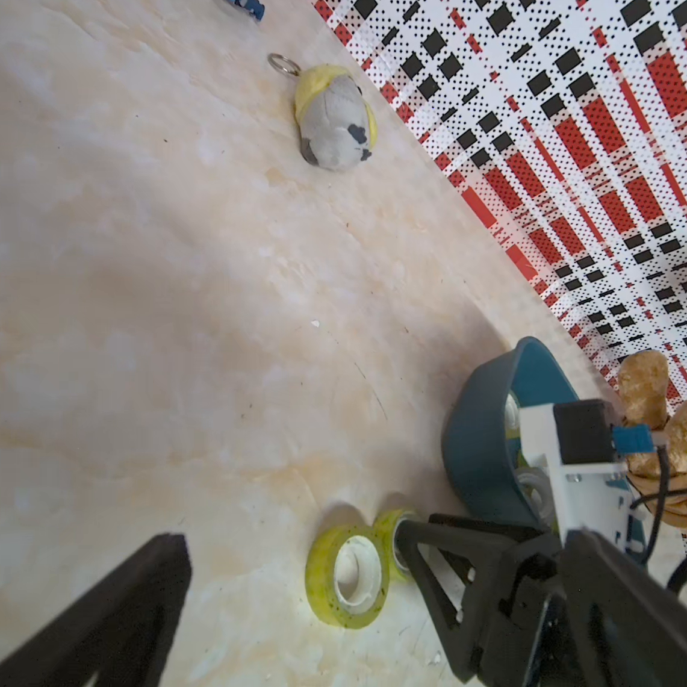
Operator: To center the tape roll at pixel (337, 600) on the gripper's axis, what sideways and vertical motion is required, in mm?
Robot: Left 18 millimetres / down 128 millimetres.
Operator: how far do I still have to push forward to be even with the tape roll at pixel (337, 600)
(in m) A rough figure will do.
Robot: 0.07 metres.
